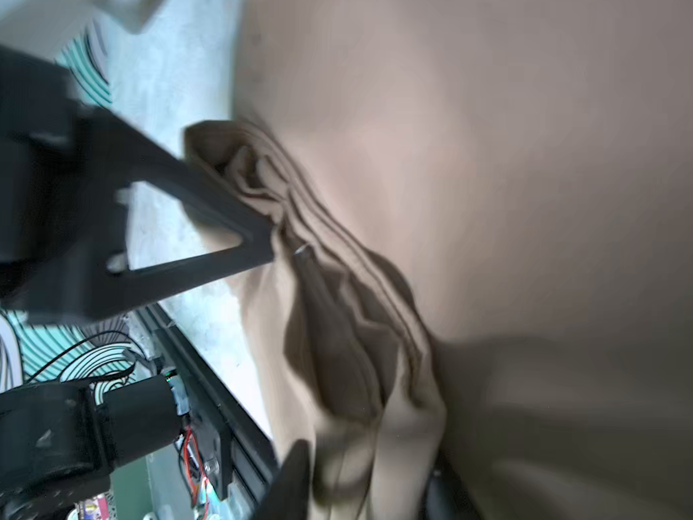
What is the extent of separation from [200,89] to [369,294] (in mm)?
180

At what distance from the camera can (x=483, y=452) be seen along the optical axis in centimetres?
9.2

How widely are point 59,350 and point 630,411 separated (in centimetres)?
67.5

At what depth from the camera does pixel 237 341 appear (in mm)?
229

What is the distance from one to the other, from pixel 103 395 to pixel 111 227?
0.877 ft

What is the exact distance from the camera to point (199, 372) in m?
0.296

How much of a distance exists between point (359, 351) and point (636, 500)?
72mm

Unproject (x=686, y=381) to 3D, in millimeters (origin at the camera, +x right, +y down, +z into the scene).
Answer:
(63, 21, 60)

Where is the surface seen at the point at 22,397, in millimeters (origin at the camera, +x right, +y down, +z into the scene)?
(-247, 98, 259)

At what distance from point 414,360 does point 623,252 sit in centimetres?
5.7

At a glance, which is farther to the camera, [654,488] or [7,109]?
[7,109]

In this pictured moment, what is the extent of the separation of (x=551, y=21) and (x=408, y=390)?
0.085 metres

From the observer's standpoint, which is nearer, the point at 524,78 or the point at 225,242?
the point at 524,78

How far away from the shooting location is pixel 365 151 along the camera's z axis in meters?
0.100

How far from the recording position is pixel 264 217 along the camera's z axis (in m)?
0.141

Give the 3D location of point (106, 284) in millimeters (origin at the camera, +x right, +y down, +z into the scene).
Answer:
(-80, 8, 114)

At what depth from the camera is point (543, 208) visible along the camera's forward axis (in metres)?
0.069

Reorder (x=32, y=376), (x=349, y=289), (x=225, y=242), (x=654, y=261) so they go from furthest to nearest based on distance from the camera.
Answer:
(x=32, y=376) → (x=225, y=242) → (x=349, y=289) → (x=654, y=261)

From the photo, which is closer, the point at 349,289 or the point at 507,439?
the point at 507,439

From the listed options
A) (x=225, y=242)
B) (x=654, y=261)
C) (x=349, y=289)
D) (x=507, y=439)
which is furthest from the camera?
(x=225, y=242)

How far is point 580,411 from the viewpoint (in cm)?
7.4

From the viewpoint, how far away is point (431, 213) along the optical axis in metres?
0.088

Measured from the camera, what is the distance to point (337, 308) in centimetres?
11.6
